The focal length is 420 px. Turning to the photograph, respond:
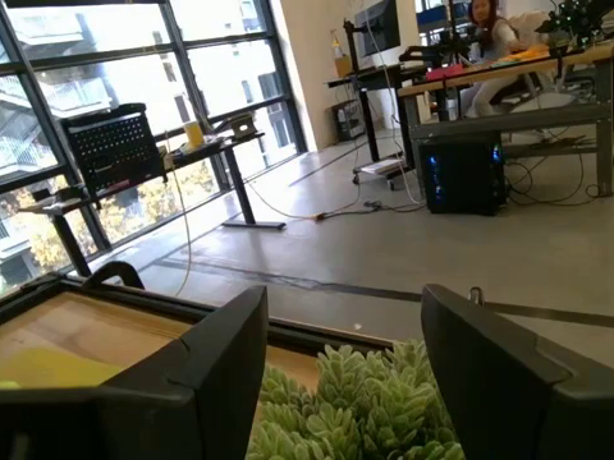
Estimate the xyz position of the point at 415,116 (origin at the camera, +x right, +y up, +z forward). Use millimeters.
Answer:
(850, 890, 3265)

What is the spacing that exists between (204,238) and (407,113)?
1984 millimetres

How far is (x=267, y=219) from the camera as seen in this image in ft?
11.876

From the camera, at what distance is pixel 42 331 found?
1.986ft

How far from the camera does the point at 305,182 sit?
178.32 inches

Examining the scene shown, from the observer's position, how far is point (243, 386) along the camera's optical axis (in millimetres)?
81

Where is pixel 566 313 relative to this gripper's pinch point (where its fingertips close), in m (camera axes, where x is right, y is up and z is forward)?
(1.031, -0.318, 1.545)

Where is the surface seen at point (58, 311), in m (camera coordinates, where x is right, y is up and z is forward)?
(-0.402, -0.131, 0.665)

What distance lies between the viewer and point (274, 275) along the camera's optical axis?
2577 mm

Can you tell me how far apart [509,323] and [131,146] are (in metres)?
2.462

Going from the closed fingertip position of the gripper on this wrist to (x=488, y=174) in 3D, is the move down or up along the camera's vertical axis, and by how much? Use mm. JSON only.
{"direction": "up", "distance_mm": 386}

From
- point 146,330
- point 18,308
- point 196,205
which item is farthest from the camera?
point 196,205

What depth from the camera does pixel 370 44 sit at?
11.725 feet

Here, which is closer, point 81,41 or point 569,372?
point 569,372

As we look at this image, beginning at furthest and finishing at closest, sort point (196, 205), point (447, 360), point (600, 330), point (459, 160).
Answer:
point (196, 205)
point (459, 160)
point (600, 330)
point (447, 360)

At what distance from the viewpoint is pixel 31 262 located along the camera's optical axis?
321.6 cm

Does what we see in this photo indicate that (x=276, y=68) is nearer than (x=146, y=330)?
No

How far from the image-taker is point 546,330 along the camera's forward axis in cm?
160.4

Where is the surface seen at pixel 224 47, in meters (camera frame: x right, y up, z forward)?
(-0.920, 2.031, 4.618)

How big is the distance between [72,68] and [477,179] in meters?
3.330

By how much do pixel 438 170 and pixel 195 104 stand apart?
2685 mm

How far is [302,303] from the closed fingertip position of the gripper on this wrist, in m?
2.101

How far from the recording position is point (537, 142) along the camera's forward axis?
3.029m

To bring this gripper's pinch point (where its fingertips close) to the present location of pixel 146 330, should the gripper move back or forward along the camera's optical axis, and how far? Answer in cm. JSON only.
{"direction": "forward", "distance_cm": 41.8}

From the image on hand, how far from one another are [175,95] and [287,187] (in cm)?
146.4

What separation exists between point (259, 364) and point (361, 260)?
2429 mm

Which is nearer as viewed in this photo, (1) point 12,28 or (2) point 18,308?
(2) point 18,308
